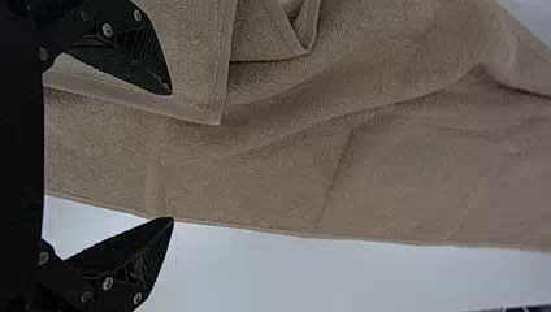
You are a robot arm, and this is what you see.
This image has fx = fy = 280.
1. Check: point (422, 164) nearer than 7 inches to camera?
No
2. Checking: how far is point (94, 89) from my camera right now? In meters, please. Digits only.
0.242
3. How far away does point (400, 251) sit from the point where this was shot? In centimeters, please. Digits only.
38.7
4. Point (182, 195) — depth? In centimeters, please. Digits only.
31.1
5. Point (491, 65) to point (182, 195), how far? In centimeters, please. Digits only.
34.0
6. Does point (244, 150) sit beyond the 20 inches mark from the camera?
No
